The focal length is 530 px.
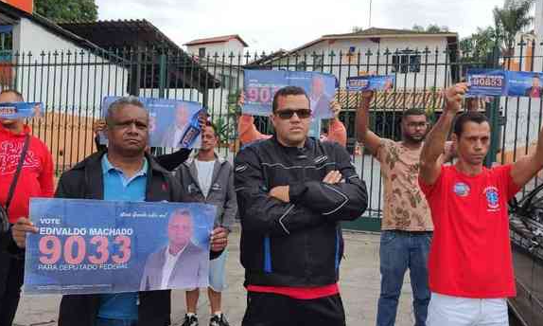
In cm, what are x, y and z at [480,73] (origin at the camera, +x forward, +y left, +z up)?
(311, -117, 50)

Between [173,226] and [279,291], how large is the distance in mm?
561

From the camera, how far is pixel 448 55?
26.1ft

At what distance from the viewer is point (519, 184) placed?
283 centimetres

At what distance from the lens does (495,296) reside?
107 inches

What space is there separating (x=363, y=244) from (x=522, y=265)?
4.08 m

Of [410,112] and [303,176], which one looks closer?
[303,176]

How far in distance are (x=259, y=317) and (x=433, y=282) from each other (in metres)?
1.00

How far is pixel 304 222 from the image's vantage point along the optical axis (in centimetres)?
236

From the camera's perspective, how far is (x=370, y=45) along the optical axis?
3052 centimetres

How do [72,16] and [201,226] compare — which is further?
[72,16]

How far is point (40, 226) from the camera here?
2.12 meters

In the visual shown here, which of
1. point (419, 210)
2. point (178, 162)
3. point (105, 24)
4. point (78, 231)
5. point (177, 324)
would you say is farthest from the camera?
point (105, 24)

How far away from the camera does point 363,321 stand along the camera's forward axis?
496 cm

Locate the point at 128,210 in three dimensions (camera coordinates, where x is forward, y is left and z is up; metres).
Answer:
(2.21, 0.60, -0.20)

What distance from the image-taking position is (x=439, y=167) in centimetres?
286

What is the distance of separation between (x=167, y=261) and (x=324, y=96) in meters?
1.97

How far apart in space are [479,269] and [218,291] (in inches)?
93.3

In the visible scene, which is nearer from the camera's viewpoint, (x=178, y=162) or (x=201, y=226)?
(x=201, y=226)

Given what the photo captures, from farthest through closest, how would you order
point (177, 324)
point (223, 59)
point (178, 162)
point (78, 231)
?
point (223, 59) > point (177, 324) > point (178, 162) > point (78, 231)

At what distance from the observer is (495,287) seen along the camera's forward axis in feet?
8.88

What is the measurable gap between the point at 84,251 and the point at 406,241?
2.47m

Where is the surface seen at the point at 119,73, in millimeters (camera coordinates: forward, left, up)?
(18178, 5223, 3075)
